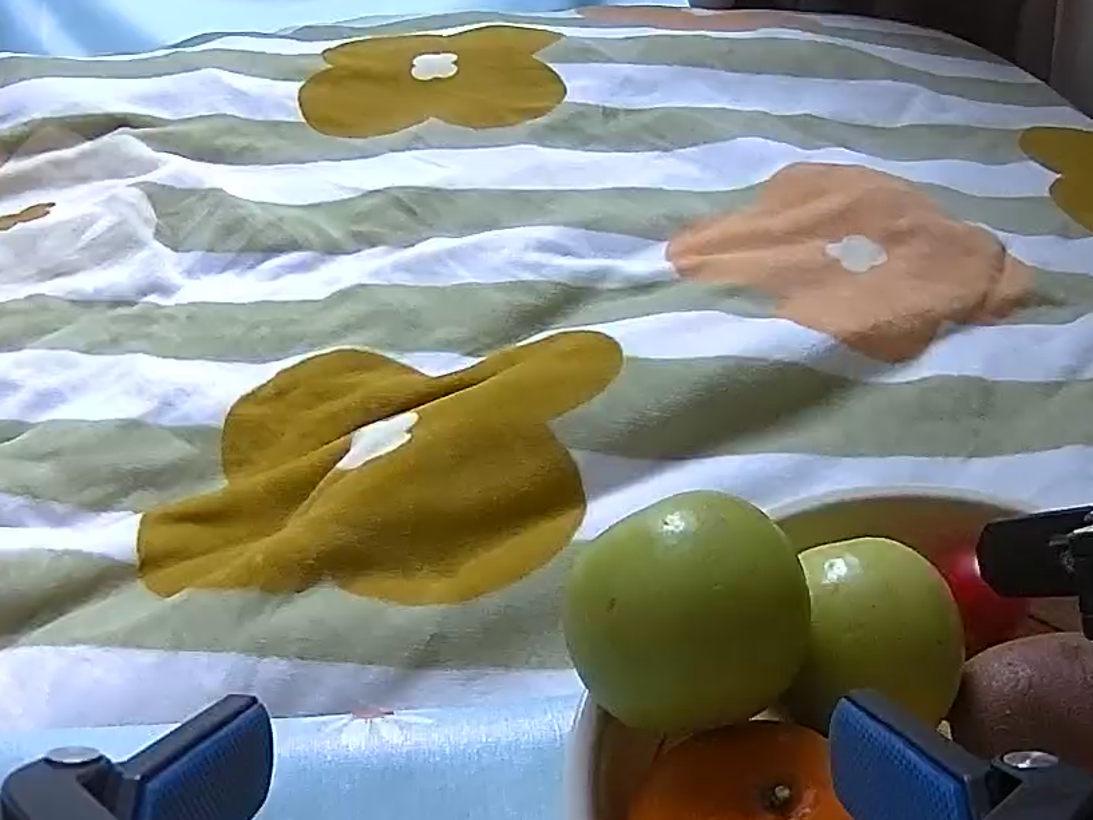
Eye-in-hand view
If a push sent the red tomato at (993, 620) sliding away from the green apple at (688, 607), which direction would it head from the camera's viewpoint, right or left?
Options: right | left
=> right
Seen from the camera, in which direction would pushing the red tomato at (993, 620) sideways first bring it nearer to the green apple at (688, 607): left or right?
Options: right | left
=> left
